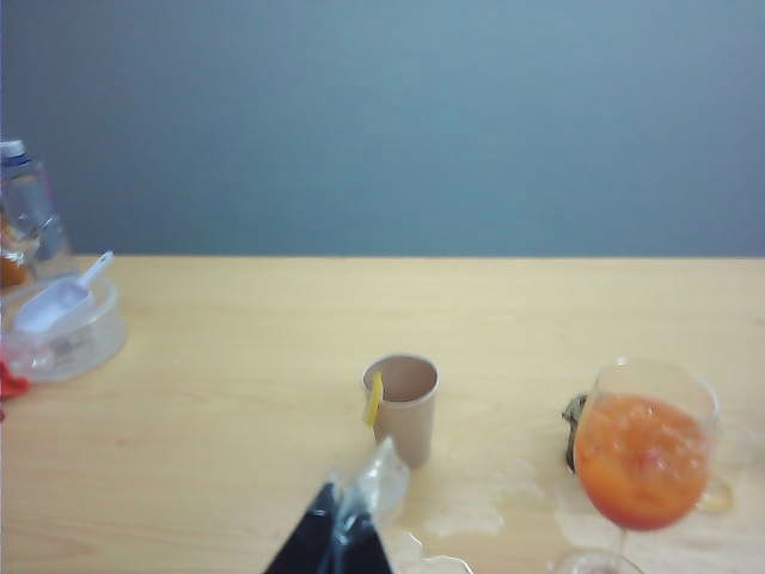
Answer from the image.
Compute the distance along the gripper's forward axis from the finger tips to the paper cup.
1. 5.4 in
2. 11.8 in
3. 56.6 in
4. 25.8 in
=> 2.
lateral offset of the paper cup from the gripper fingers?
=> Right 0.6 in.
